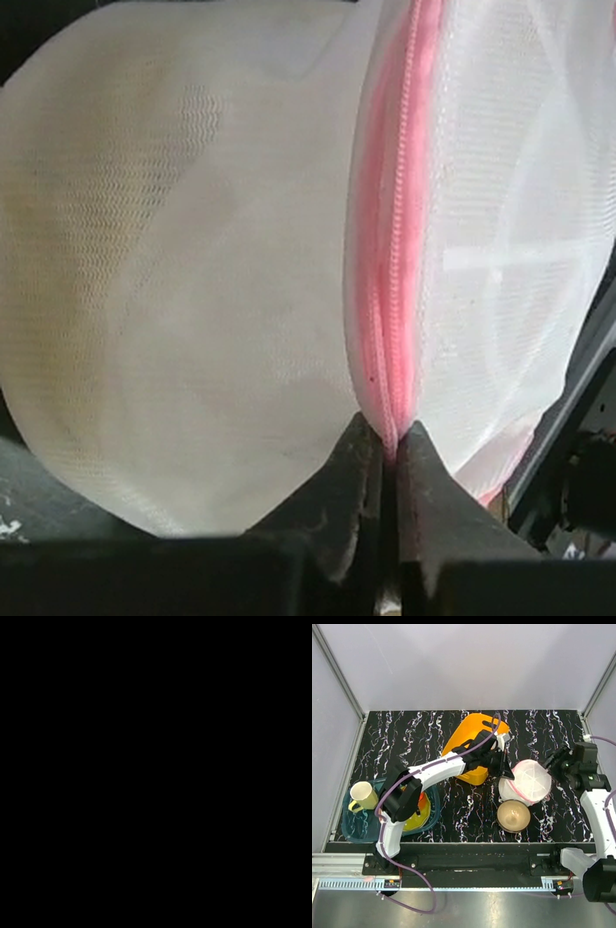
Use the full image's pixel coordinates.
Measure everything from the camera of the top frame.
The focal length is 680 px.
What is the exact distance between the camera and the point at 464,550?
2.92 inches

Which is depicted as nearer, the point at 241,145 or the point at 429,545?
the point at 429,545

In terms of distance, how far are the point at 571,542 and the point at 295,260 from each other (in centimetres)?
38.6

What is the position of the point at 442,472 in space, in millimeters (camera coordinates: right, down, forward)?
(21, 26, 105)

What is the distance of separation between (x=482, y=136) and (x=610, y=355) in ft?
1.204

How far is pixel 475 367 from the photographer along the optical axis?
0.163 m

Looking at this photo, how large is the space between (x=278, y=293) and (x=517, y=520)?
1.025 feet

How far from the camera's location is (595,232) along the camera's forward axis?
0.184 m

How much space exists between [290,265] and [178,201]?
0.031 meters

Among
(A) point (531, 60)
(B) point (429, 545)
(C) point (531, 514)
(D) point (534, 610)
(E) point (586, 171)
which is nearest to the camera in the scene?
(D) point (534, 610)

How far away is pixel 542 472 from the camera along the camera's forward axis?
42.4cm

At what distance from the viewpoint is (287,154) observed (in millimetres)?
161

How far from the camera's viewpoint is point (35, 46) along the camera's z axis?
0.719 ft

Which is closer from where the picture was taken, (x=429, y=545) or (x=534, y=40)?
(x=429, y=545)

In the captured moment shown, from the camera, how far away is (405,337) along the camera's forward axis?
4.83 inches

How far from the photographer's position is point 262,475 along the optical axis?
0.169m

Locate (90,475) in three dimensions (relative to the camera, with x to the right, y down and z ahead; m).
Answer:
(-0.057, 0.044, 0.186)

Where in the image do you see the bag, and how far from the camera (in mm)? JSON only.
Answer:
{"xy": [194, 252], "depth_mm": 168}
